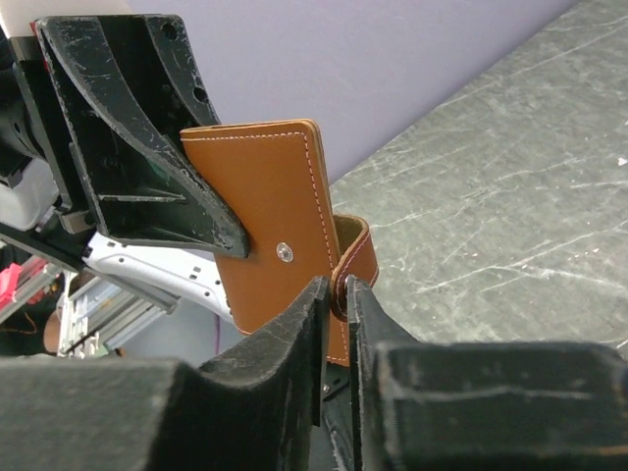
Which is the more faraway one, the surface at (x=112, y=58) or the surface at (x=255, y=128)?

the surface at (x=112, y=58)

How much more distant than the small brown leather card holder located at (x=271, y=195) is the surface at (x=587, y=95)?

16.6 inches

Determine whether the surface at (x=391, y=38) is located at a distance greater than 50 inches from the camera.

nope

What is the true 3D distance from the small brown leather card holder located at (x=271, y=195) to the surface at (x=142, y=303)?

33.3 inches

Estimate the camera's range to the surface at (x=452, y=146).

27.1 inches

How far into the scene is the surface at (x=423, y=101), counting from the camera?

30.4 inches

